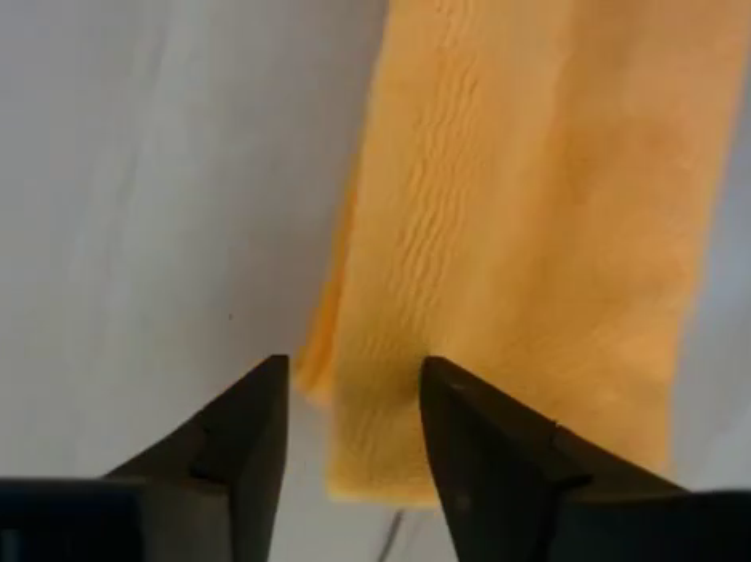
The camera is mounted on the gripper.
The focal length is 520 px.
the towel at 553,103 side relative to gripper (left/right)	right
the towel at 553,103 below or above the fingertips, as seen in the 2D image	above
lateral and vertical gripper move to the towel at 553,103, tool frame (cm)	right by 5.3, then up by 5.6
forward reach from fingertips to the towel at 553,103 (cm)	4.7
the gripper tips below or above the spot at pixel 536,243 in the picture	below
